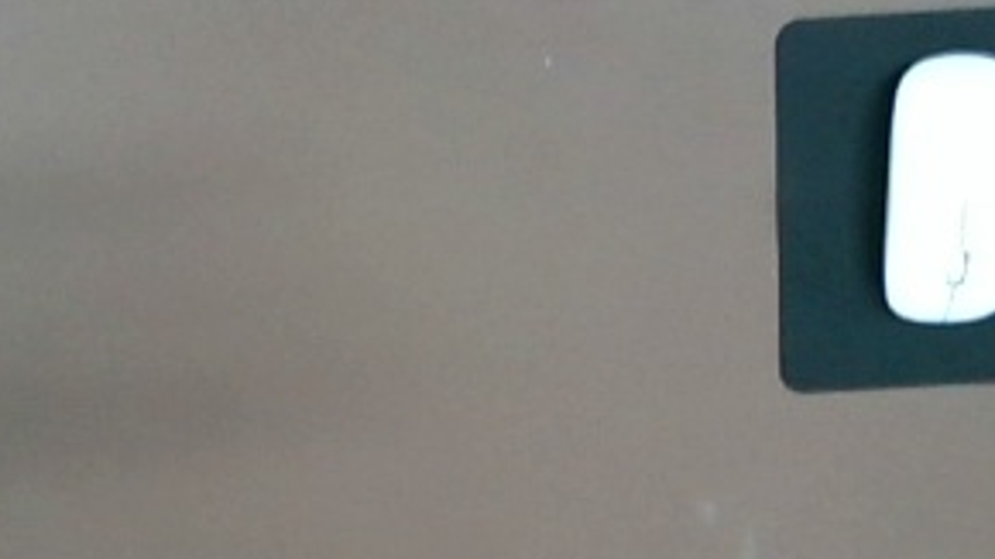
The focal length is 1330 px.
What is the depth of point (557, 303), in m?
0.577
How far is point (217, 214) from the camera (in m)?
0.575
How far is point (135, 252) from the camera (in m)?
0.580
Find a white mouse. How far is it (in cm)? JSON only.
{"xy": [962, 111], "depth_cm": 53.5}
